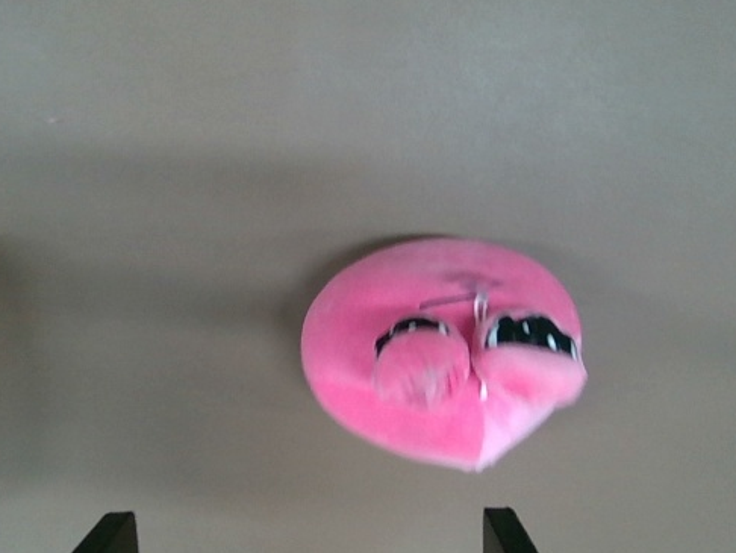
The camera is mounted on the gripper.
<question>Depth check: is the spot at (718, 523) in front of the spot at (23, 6) from the camera's point of view?
[A] No [B] Yes</question>
<answer>[A] No</answer>
<question>How far is the spot at (692, 346) to the spot at (23, 6)?
[A] 106 centimeters [B] 57 centimeters</question>
<answer>[B] 57 centimeters</answer>
<question>How far does the spot at (692, 346) lie from the point of view of this shot?
[A] 27 centimeters [B] 47 centimeters</question>
<answer>[B] 47 centimeters</answer>
<question>How far is the spot at (97, 188) from where the picture was taken?
[A] 45 centimeters [B] 21 centimeters</question>
<answer>[A] 45 centimeters</answer>
<question>Give me the range from the camera to the spot at (588, 346).
[A] 28 centimeters [B] 47 centimeters [C] 17 centimeters</question>
<answer>[B] 47 centimeters</answer>
<question>Depth reading at the spot at (471, 229)?
[A] 26 centimeters [B] 79 centimeters [C] 45 centimeters [D] 15 centimeters</question>
<answer>[C] 45 centimeters</answer>
<question>Depth reading at the spot at (435, 518)?
[A] 86 centimeters [B] 52 centimeters</question>
<answer>[B] 52 centimeters</answer>
